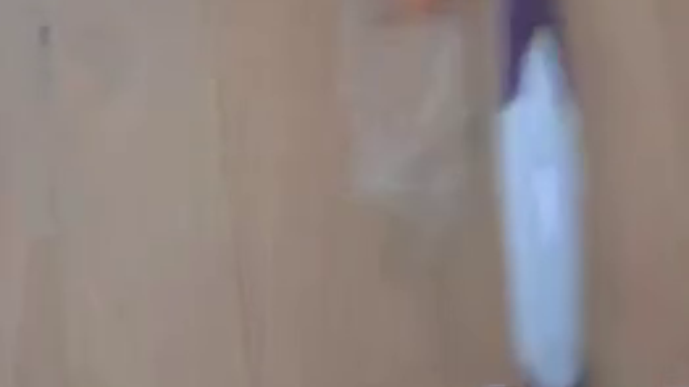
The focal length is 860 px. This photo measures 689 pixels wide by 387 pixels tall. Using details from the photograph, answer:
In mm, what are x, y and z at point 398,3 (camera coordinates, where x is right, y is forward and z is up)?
(12, 174, 37)

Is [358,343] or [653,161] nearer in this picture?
[653,161]

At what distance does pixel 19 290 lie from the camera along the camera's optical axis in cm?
21.3

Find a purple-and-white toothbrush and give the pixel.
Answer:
[540,240]

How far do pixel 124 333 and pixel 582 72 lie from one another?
11.2cm

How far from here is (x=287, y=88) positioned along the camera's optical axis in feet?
0.604

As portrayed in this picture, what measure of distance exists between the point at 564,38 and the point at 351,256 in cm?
5.8

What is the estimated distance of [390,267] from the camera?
16.5 cm

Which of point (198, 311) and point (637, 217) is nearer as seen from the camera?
point (637, 217)

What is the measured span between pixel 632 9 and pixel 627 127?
0.022 m

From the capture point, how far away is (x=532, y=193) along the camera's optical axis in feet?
0.500

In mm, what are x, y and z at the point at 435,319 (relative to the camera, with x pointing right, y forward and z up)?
(17, 158, -23)

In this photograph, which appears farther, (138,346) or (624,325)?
(138,346)

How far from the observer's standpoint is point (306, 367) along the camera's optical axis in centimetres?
17.1

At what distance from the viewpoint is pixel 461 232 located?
0.159 m

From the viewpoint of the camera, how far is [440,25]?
6.63 inches

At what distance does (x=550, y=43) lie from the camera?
0.156 meters
